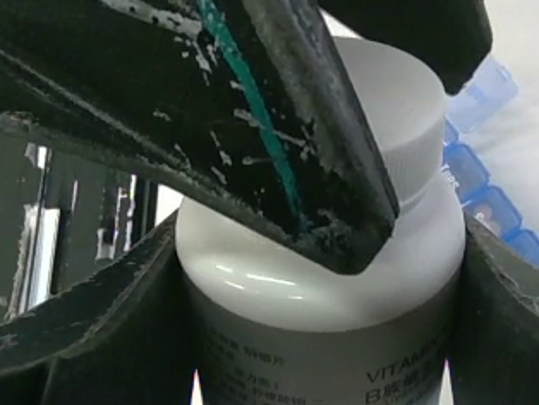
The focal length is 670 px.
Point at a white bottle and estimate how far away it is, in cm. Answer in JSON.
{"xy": [320, 359], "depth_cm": 10.0}
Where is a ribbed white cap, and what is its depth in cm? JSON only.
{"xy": [399, 93], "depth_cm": 10.0}
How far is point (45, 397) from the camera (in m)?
0.063
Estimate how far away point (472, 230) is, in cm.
12.5
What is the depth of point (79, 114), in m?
0.082
